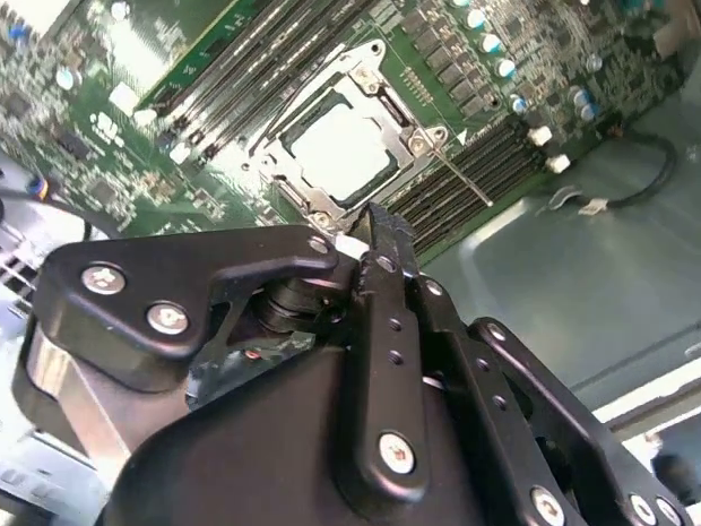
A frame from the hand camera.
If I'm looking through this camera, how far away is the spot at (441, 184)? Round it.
roughly 26 centimetres
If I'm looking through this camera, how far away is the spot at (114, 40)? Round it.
roughly 22 centimetres
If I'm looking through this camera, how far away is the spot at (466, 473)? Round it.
roughly 7 centimetres
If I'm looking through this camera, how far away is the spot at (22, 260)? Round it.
roughly 29 centimetres
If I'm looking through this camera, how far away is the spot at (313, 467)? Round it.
roughly 6 centimetres
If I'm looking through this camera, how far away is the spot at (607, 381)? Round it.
roughly 15 centimetres
